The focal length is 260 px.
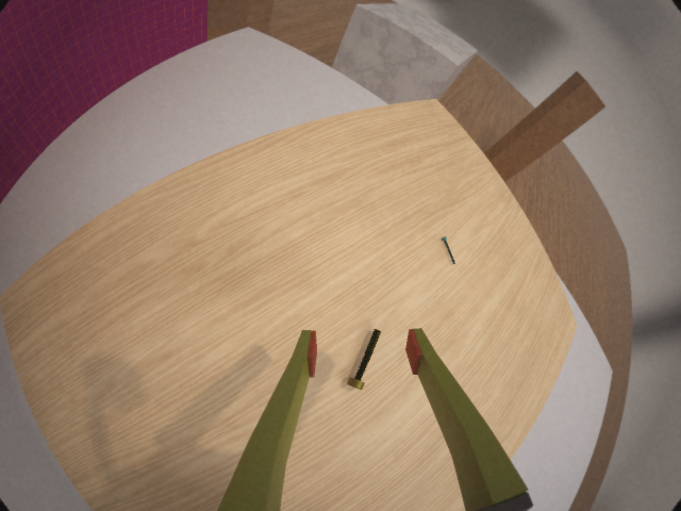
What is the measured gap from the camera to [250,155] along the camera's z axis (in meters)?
0.199

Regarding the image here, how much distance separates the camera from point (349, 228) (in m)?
0.205

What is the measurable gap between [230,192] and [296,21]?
2375 mm

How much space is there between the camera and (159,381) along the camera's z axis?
12.7 centimetres

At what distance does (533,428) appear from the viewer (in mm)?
201

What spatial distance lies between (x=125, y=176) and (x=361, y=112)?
0.801ft

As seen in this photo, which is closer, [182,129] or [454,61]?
[182,129]

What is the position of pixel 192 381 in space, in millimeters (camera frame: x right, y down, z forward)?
(-96, 81, 135)

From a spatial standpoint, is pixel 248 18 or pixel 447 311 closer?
pixel 447 311

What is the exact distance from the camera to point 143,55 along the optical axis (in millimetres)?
245

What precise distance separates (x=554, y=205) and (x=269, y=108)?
262.4cm

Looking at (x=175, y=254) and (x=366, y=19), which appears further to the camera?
(x=366, y=19)

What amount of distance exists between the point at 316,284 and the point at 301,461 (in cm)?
12.8

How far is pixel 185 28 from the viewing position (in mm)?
269

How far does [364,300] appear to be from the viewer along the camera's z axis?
0.621ft

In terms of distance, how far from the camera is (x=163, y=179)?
16.9cm

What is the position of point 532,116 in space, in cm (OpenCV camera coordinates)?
(113.0, -81.7, 108.2)
